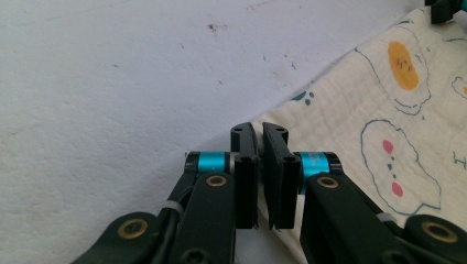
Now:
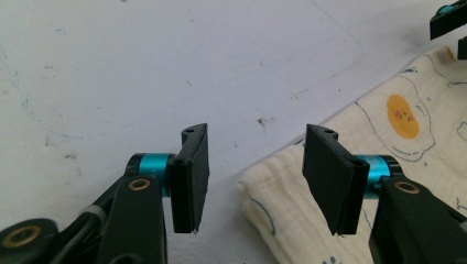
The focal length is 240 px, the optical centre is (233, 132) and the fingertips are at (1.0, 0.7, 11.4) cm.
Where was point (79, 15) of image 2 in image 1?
out of view
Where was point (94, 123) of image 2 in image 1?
[10, 12]
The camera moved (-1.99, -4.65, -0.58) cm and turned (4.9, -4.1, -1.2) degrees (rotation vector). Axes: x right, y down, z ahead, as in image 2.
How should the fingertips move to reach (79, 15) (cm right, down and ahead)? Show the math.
Match in image 1: out of view, so can't triangulate
Estimated depth ≈ 17.9 cm
Right of the camera = (x - centre x) · depth / focal length = (79 - 233) · 17.9 / 240 = -11.5 cm
Down from the camera = (y - centre y) · depth / focal length = (15 - 132) · 17.9 / 240 = -8.7 cm
From the fingertips = (right, down, depth) - fingertips = (-11.5, -8.7, 17.9) - (1.0, 0.7, 11.4) = (-12.5, -9.4, 6.5) cm
Between the fingers? no
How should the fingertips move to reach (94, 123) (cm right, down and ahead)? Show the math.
Match in image 1: (10, 12)
Lens distortion: small
Without the rotation = (10, 12) rotated by (-4.9, 4.1, 1.2) degrees = (49, 39)
Parallax in y = 39 - 123 = -84 px
Pixels from centre = 39 - 132 = -93 px
Depth = (focal length · move down - pixels from centre · move ahead) / parallax = (240 · (-4.65) - (-93) · (-0.58)) / (-84) = (-1116 - 53.94) / (-84) = -1169.94 / (-84) = 13.9 cm
Right of the camera ≈ -8.2 cm
Down from the camera ≈ -0.5 cm
From the fingertips = (right, down, depth) - fingertips = (-8.2, -0.5, 13.9) - (1.0, 0.7, 11.4) = (-9.2, -1.2, 2.5) cm
Between the fingers? no
